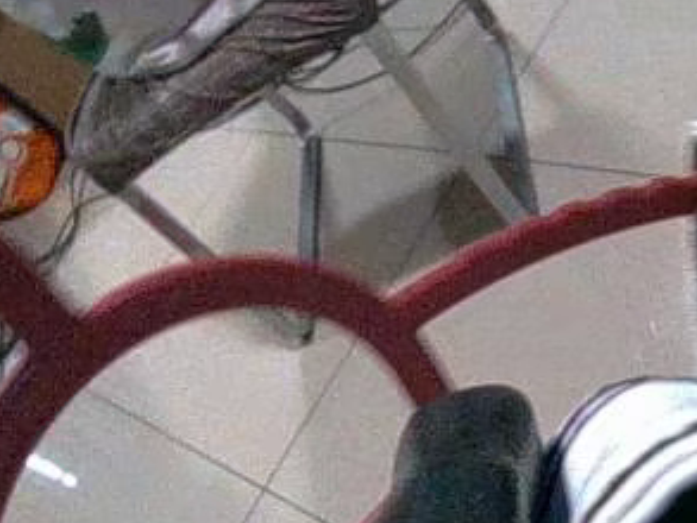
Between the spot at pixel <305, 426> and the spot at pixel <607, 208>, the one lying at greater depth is the spot at pixel <305, 426>.
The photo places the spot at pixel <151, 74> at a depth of 1075 mm.
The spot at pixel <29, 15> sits 1054 mm from the camera.
